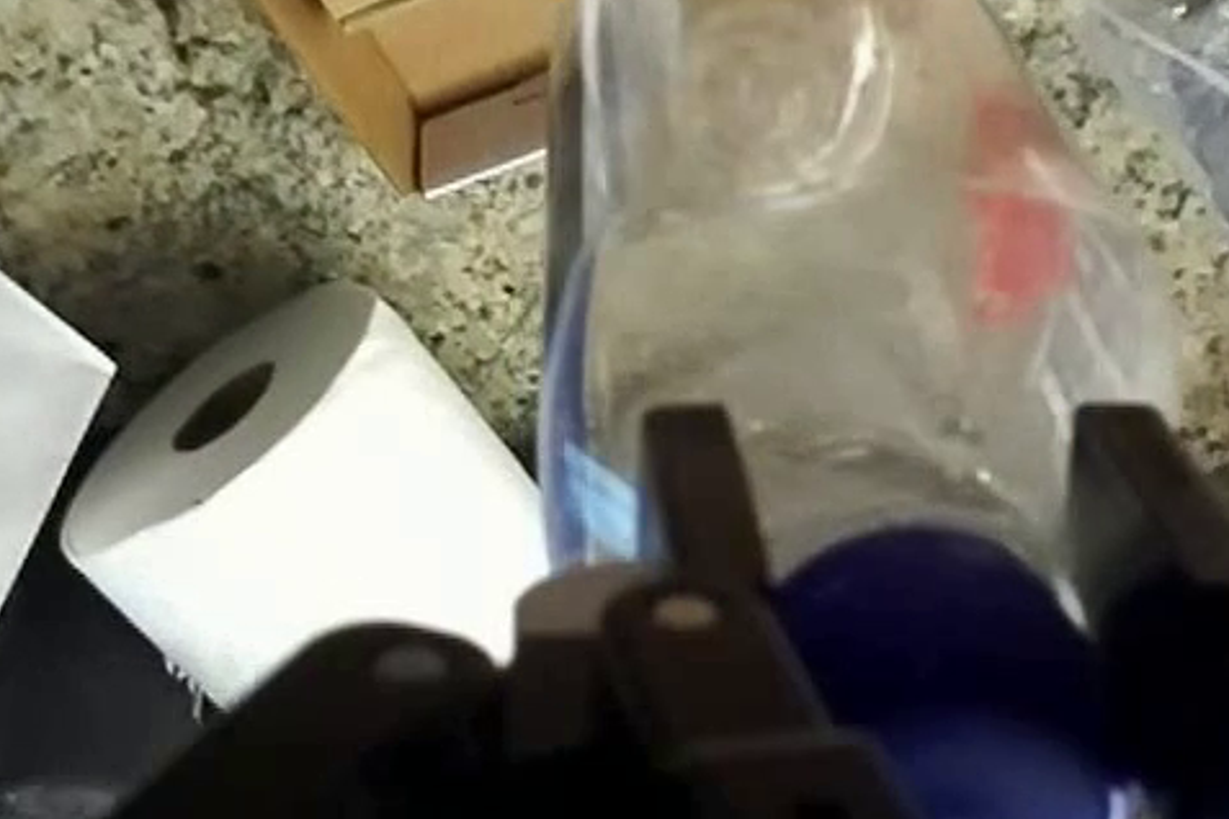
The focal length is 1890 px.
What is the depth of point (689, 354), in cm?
18.3
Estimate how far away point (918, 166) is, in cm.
19.8
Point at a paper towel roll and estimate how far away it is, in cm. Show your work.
Location: (307, 503)
Opposite edges: (179, 669), (465, 402)
Apparent size = √((465 - 179)² + (669 - 402)²) = 391 px
Real size ≈ 13.0 cm
Depth = focal length · real size / apparent size = 1890 · 13.0 / 391 = 62.8 cm
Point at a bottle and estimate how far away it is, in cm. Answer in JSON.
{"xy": [843, 245], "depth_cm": 18.9}
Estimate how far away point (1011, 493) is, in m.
0.168
